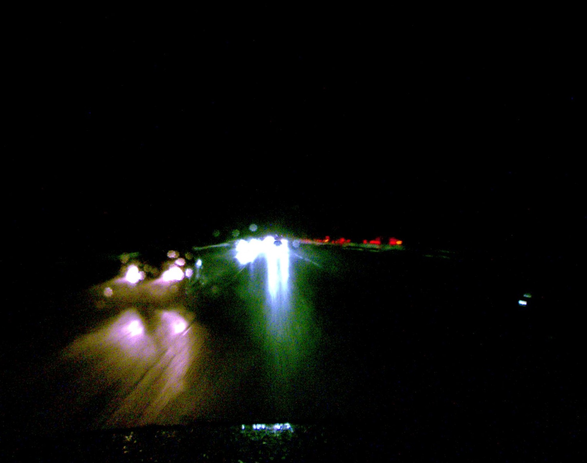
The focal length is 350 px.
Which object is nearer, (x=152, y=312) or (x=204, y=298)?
(x=152, y=312)

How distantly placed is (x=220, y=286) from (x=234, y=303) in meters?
3.65

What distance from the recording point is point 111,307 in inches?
359

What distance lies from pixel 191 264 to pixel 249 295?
2.07m

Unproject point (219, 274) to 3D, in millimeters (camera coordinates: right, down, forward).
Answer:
(-3635, 2112, 17154)

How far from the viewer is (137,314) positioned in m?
9.16

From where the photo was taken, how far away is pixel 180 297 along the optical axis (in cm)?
979

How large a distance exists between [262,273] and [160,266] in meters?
8.20

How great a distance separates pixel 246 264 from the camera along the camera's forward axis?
77.9 feet

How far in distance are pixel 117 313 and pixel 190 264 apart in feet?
11.4

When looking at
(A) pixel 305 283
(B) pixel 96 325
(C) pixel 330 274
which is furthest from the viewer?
(C) pixel 330 274

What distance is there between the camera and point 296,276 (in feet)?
52.0

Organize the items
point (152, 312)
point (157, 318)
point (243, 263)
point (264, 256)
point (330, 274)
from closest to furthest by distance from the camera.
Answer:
point (157, 318)
point (152, 312)
point (330, 274)
point (243, 263)
point (264, 256)

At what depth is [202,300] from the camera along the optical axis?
9895 millimetres

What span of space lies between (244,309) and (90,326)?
3.35 meters

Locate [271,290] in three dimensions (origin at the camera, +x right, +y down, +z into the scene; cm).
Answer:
(-71, 193, 1161)

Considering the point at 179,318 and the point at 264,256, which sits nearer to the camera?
the point at 179,318

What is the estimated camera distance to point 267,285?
42.1 ft

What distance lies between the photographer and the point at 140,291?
945cm

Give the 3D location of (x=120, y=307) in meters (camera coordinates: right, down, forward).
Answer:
(-4.54, 2.00, 9.00)

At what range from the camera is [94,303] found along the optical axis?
32.8 ft

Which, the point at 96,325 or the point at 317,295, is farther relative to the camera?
the point at 317,295

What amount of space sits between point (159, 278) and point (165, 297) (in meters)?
0.56
